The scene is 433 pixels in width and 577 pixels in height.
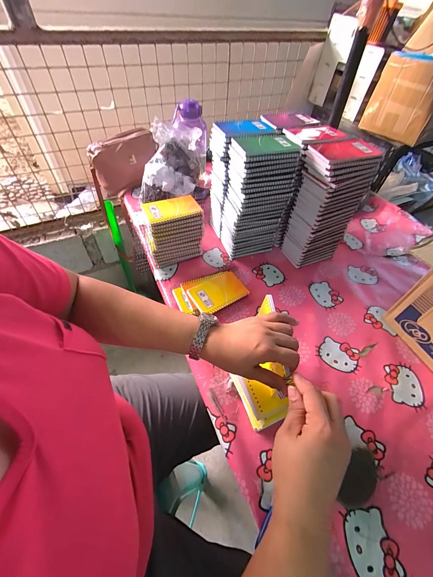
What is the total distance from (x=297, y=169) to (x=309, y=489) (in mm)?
575

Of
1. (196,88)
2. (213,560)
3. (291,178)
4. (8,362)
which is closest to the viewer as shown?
(8,362)

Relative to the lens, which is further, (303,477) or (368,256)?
(368,256)

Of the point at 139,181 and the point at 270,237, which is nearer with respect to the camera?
the point at 270,237

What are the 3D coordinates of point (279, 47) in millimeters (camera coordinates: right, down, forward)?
(245, -942, 963)

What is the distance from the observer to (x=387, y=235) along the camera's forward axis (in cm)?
80.3

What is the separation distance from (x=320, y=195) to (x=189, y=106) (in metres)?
0.57

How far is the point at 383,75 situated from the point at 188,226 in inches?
34.60

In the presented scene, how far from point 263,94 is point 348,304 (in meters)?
0.97

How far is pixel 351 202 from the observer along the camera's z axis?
1.921 feet

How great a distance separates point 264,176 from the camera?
1.764 ft

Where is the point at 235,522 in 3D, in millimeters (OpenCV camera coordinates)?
(66, 806, 850)

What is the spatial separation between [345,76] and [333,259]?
1.815 ft

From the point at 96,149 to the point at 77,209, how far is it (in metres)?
0.34

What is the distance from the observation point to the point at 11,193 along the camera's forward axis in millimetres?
893

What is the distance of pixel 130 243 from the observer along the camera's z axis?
3.703 feet

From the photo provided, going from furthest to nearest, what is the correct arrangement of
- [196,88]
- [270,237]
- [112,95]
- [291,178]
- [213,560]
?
1. [196,88]
2. [112,95]
3. [270,237]
4. [291,178]
5. [213,560]

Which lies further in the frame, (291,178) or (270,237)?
(270,237)

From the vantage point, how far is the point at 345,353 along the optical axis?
535 mm

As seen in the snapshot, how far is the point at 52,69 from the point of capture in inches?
27.52

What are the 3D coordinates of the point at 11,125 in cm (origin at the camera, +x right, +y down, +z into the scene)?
(-63.7, -50.7, 76.8)

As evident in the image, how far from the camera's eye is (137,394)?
0.47 metres

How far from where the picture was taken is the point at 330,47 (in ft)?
3.04
